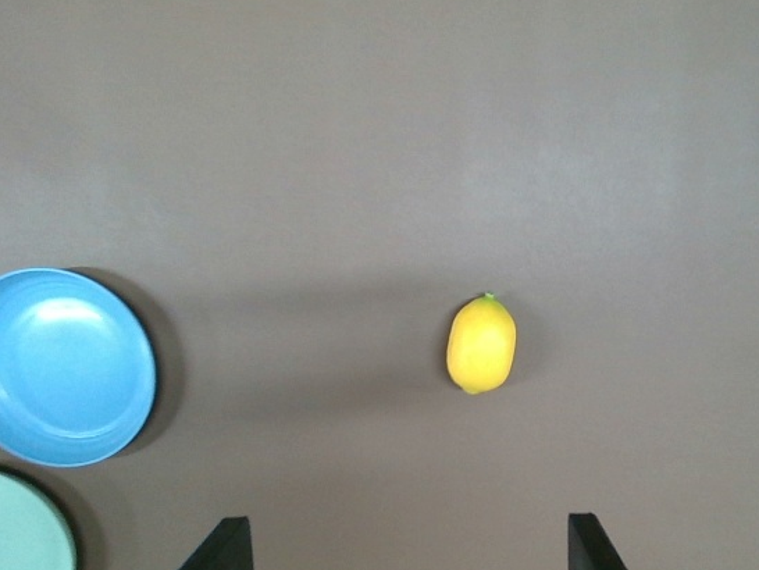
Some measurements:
What does the lemon measure across (millimeters)? -> Measured across, the lemon comes to 58 mm.
Roughly how long would you say the lemon is (millimeters)? -> The estimate for the length of the lemon is 91 mm.
